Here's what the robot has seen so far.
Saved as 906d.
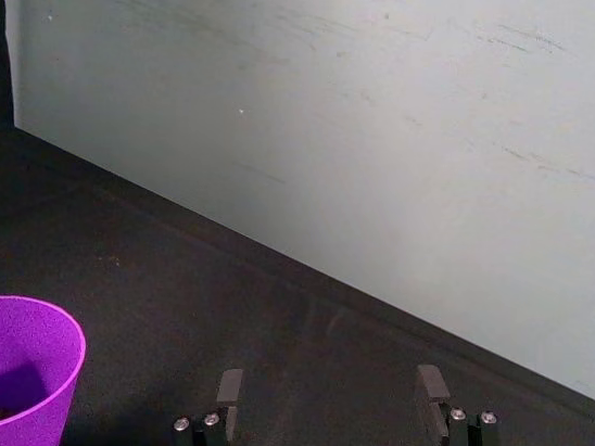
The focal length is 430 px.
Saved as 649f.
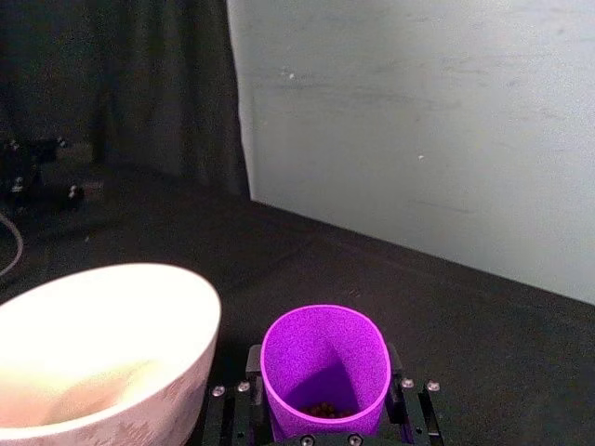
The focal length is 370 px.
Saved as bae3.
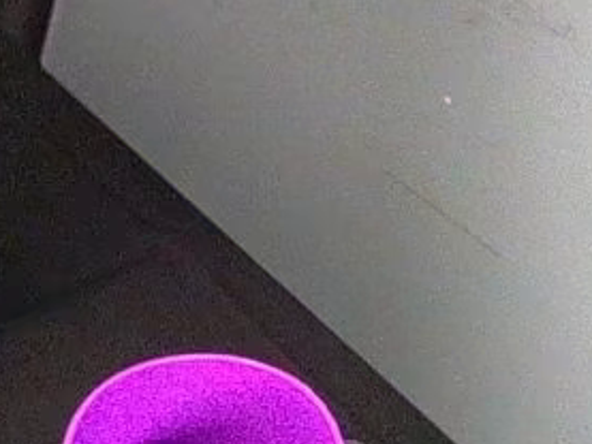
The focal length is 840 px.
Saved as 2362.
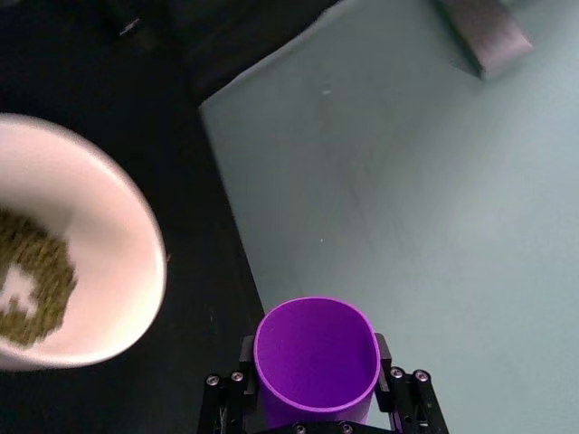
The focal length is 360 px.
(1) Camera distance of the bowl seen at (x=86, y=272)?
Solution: 245 millimetres
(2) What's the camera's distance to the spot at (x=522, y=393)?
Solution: 626 millimetres
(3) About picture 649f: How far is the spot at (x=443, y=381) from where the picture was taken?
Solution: 260 millimetres
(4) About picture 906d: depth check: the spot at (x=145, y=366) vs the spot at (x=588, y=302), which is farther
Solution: the spot at (x=588, y=302)
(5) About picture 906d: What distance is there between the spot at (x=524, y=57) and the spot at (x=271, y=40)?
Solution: 367 millimetres
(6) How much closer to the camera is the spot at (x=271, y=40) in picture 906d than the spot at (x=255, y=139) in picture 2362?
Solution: 234 millimetres
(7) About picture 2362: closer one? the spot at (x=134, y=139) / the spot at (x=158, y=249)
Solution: the spot at (x=158, y=249)
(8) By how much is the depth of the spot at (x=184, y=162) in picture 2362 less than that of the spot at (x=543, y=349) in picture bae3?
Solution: 297 millimetres
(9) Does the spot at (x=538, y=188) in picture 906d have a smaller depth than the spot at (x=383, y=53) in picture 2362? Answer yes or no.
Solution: yes
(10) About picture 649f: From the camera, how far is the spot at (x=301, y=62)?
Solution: 812 millimetres
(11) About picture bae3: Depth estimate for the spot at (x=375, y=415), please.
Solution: 471 millimetres
